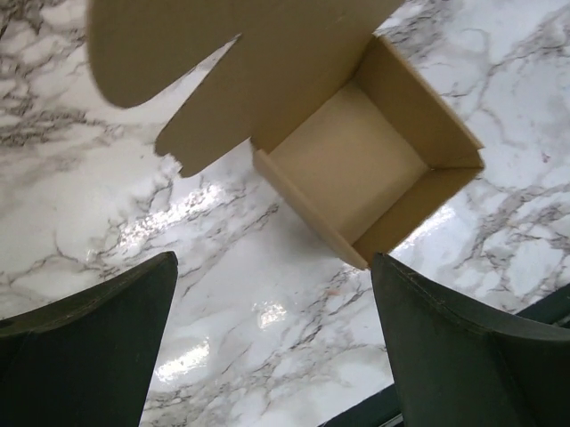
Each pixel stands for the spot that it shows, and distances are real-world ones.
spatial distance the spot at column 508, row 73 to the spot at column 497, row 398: 32.1 cm
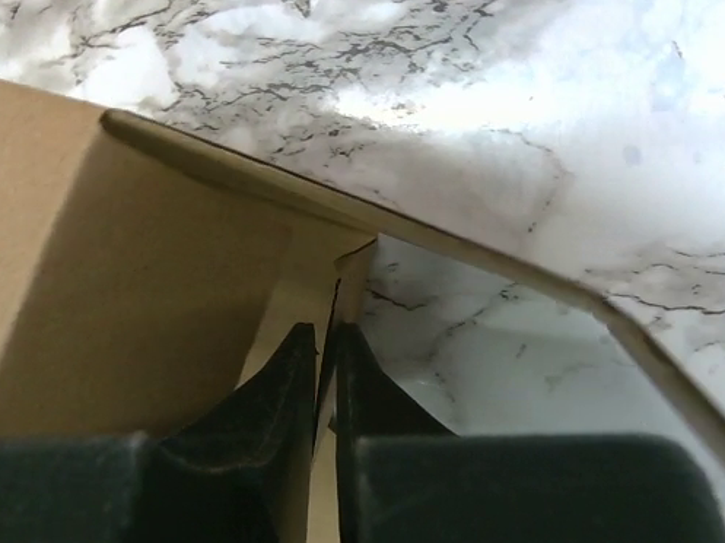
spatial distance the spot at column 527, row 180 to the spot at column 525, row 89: 2.2 cm
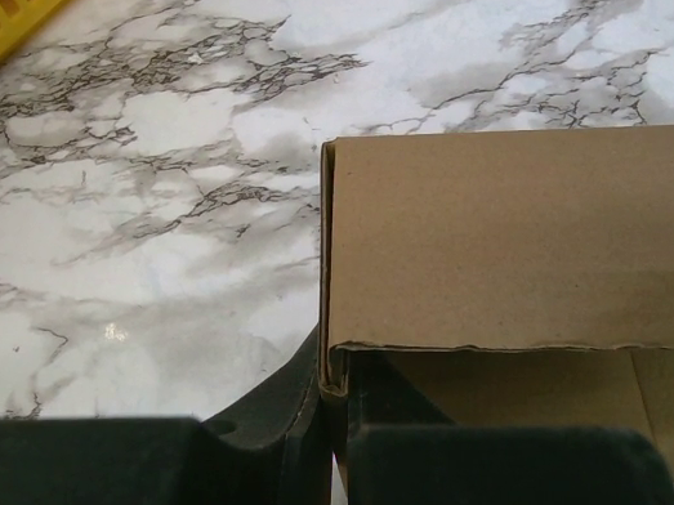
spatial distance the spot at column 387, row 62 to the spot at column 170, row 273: 15.3 cm
